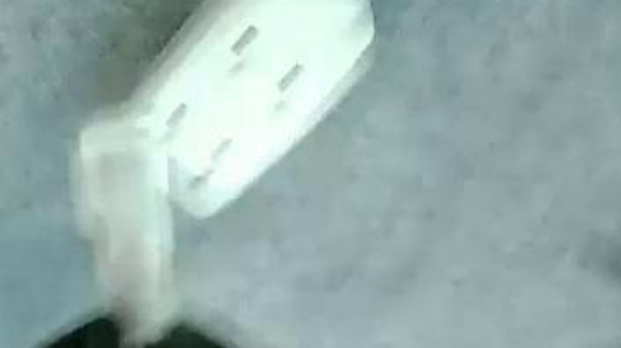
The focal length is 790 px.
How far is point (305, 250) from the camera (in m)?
0.203
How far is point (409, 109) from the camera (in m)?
0.180
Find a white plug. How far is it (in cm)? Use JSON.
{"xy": [275, 48], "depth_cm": 16.5}
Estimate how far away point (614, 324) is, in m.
0.203
